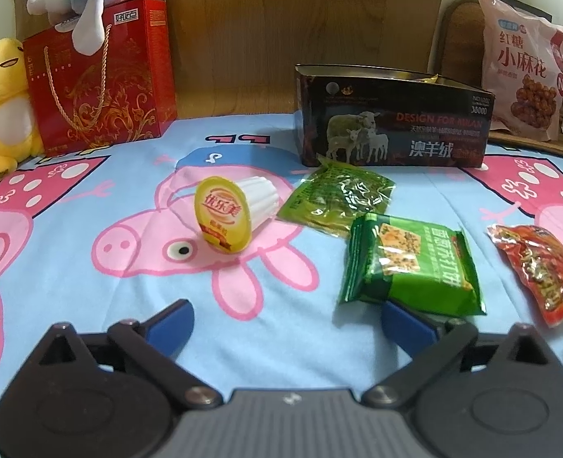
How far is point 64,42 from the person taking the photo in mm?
268

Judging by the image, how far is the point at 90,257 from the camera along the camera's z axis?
0.183 meters

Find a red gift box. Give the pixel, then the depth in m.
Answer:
(98,79), 0.312 m

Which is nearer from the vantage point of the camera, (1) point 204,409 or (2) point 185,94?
(1) point 204,409

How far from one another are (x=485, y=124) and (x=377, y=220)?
0.199 m

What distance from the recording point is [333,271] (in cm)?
17.0

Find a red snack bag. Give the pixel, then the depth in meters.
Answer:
[537,270], 0.145 meters

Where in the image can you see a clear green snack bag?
[335,199]

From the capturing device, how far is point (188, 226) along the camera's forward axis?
0.679 ft

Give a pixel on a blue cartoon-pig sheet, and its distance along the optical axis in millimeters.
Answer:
(78, 277), 168 millimeters

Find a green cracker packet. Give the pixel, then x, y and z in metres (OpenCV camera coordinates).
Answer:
[408,266], at (0.063, 0.019, 0.143)

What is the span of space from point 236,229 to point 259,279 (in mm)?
32

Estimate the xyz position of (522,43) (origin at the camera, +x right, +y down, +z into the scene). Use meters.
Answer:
(0.362, -0.285, 0.291)

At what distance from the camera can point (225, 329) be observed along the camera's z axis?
14.2 cm

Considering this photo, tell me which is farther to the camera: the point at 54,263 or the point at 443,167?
the point at 443,167

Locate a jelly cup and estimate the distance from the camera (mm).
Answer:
(235, 211), 172 mm

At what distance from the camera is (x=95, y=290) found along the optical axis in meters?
0.160

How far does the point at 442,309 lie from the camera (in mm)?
138

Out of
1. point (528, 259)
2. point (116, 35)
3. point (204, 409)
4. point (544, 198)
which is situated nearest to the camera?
point (204, 409)

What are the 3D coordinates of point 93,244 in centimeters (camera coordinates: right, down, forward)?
(-13.8, 1.1, 19.4)

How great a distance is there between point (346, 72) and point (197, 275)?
29.0 centimetres

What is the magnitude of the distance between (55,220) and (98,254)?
0.085m

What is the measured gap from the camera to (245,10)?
1.187ft
